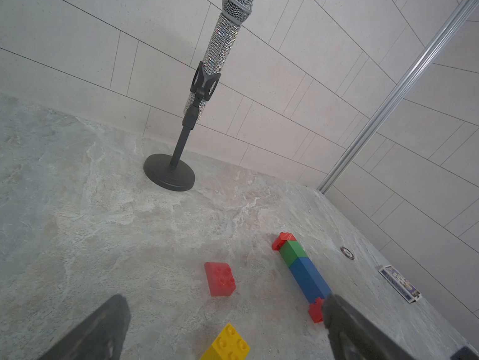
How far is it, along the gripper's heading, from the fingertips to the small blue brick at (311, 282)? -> It's 18.5 centimetres.
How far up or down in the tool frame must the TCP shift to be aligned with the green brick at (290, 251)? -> The up/down move of the end effector in its own frame that lines it up with the green brick at (290, 251) is 20.8 centimetres down.
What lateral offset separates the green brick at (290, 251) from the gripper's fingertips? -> It comes to 12.3 centimetres to the right.
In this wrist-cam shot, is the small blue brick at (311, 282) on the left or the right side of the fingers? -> Right for the small blue brick at (311, 282).
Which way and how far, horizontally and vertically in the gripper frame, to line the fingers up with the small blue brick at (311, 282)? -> Shift 14.5 centimetres to the right and 21.9 centimetres down.
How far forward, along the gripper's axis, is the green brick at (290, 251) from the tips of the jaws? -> 24.2 centimetres in the pointing direction.
